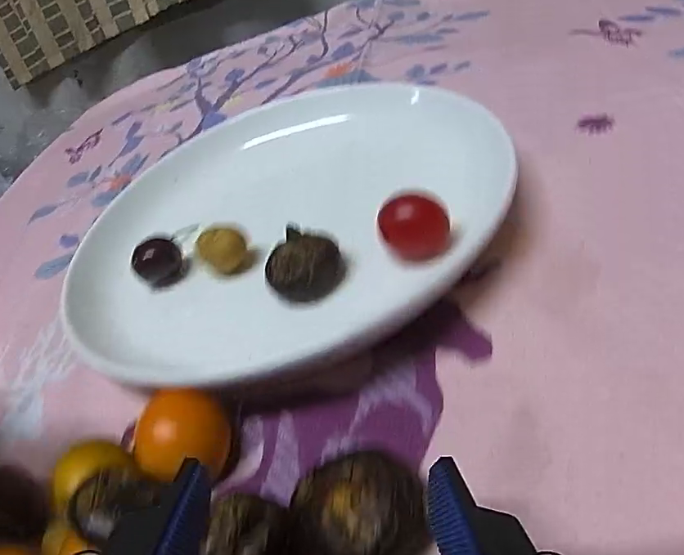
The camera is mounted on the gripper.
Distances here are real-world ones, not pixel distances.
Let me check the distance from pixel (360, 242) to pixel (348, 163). 0.080 m
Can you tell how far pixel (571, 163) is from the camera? 0.251 m
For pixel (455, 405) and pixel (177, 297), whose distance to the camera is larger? pixel (177, 297)
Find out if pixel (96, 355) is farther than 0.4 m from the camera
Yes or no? no
